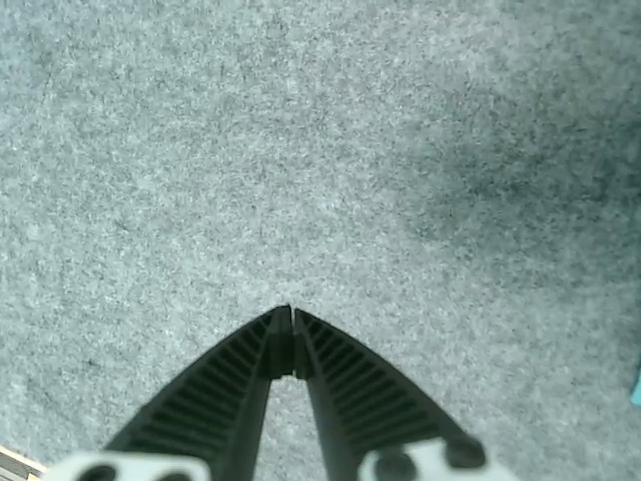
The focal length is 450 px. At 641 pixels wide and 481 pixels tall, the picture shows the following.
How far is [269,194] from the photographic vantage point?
216 millimetres

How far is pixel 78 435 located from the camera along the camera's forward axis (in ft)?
0.886

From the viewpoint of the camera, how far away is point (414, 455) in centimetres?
7.5

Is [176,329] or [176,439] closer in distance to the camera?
[176,439]

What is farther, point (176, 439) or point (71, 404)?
point (71, 404)

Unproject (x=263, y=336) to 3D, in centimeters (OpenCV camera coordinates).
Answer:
(-1.3, 2.6, 12.1)

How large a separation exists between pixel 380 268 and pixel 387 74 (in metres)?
0.087

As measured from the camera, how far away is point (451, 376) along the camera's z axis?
22.6 centimetres

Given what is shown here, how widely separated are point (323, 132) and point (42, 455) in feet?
0.841

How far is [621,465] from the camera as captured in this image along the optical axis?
0.225 metres

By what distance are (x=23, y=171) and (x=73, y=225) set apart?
0.036 metres

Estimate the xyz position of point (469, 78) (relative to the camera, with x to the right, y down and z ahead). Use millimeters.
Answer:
(66, -65, 191)

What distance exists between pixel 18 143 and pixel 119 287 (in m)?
0.086

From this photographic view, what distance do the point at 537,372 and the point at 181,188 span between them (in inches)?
7.57

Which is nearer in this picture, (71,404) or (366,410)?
(366,410)

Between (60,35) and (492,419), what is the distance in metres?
0.277

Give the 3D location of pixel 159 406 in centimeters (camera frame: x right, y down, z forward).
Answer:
(-3.0, 3.3, 9.0)

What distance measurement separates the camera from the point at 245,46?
7.90 inches

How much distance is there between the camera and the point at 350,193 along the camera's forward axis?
211 mm

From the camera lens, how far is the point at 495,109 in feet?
0.627

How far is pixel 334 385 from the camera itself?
3.94 inches
